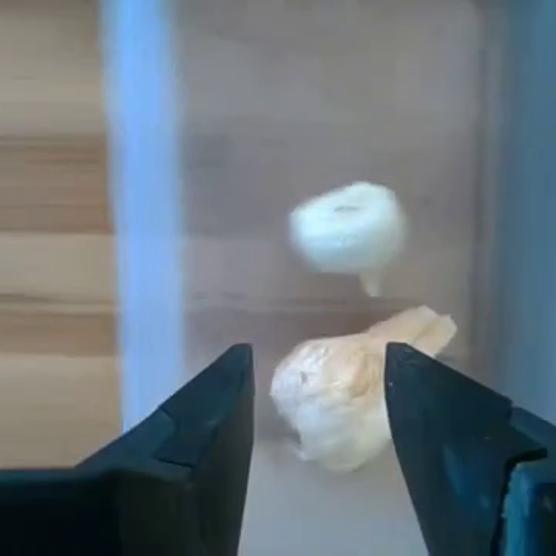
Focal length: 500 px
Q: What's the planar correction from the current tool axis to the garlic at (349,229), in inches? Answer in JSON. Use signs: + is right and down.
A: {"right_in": 0.5, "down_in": -0.4}
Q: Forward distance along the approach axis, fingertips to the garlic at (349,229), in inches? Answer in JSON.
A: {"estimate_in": 3.0}
